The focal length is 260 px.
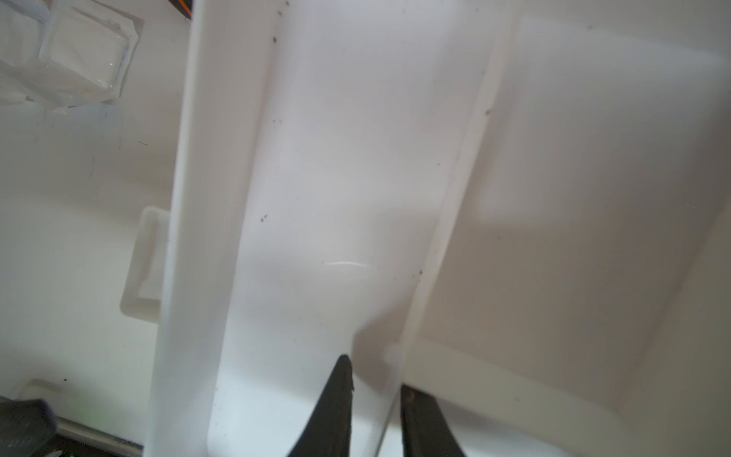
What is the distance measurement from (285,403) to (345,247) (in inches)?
2.97

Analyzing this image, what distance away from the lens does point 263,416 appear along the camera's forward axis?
11.9cm

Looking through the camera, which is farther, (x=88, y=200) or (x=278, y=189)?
(x=88, y=200)

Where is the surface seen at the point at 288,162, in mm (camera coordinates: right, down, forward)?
(-31, -22, 98)

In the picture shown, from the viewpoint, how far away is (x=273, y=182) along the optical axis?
3.92 inches

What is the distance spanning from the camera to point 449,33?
7.8 cm

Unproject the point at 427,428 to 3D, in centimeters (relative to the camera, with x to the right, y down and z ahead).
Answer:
(1.4, 4.7, 6.4)

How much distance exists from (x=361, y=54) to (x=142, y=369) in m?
0.329

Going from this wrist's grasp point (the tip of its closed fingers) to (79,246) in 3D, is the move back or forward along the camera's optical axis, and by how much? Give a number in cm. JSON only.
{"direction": "forward", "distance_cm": 16.4}

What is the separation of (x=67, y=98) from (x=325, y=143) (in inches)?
13.81

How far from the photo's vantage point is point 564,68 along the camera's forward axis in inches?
2.91

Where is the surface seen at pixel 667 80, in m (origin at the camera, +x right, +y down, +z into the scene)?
(0.082, -0.037, 0.070)

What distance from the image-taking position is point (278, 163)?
0.322ft

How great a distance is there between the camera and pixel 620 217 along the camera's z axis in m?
0.085

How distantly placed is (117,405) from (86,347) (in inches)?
2.45

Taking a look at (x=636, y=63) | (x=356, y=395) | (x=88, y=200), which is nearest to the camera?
(x=636, y=63)

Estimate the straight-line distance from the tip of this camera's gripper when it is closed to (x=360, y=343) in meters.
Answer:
0.013

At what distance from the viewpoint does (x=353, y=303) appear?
0.105 m

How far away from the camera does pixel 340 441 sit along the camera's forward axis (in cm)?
7.1

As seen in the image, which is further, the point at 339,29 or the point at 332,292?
the point at 332,292

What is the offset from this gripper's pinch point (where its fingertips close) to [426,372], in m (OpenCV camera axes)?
(0.020, 0.001, 0.000)

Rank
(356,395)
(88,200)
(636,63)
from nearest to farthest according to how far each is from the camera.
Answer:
(636,63), (356,395), (88,200)

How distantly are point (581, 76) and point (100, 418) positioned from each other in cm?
43.6

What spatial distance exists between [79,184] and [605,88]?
40.9 cm

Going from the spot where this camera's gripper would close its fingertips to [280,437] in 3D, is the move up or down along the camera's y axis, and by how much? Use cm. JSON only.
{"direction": "down", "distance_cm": 4.1}

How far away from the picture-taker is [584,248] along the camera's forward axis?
89 millimetres
